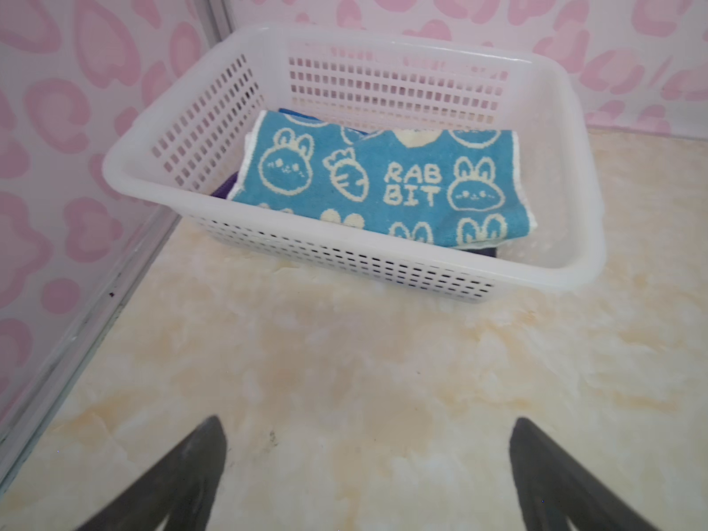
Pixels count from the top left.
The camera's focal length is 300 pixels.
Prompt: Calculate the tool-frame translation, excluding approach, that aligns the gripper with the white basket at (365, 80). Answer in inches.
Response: 0.3 inches right, 4.5 inches up

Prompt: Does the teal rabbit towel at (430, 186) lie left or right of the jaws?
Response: right

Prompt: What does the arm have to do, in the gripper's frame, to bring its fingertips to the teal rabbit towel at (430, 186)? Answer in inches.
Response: 2.6 inches right, 0.9 inches up, 8.6 inches forward

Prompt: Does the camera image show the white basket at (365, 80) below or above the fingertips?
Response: above

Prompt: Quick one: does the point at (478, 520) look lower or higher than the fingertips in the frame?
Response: lower

